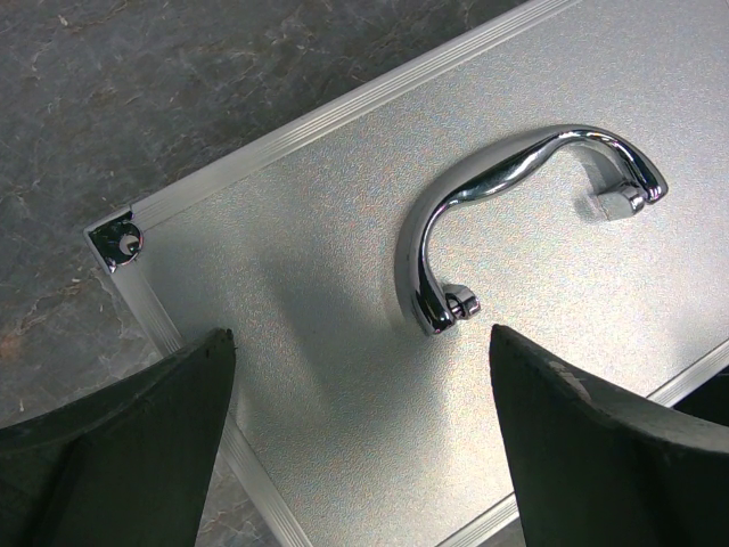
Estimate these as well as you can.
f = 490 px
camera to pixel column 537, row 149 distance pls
roughly 16.3 cm

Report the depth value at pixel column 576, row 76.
roughly 17.3 cm

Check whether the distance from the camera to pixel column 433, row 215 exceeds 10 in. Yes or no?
no

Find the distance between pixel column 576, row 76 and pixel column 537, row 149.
roughly 3.5 cm

